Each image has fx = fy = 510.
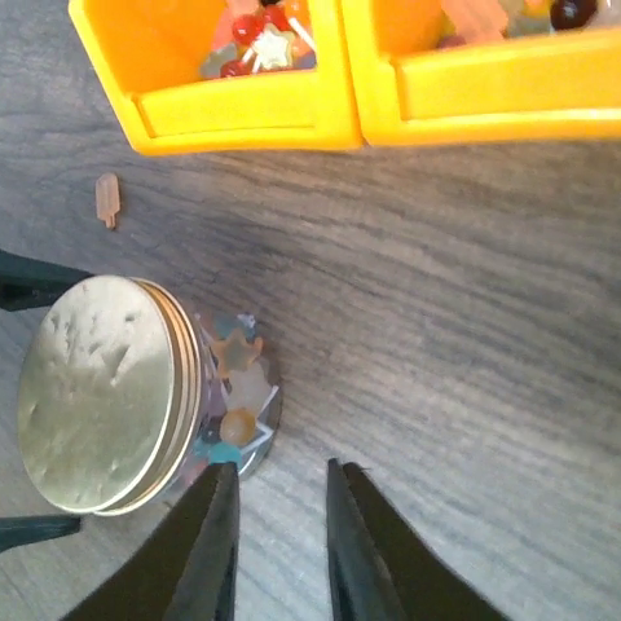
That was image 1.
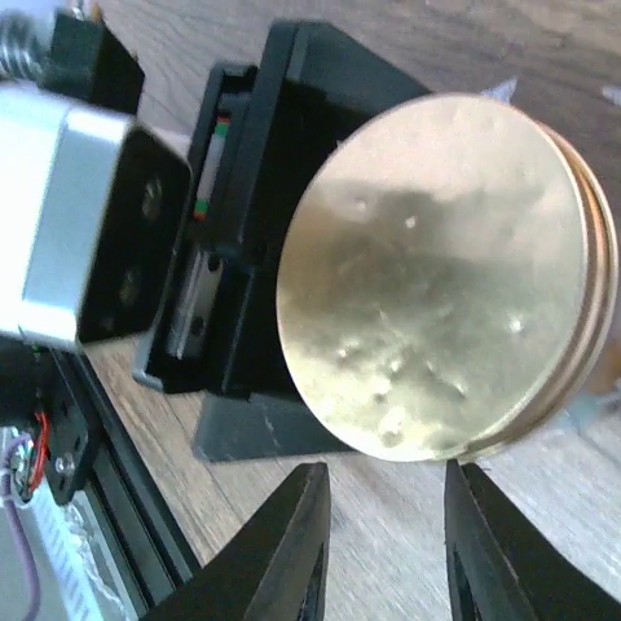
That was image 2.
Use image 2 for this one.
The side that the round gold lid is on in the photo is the right.
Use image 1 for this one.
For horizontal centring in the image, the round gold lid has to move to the right.
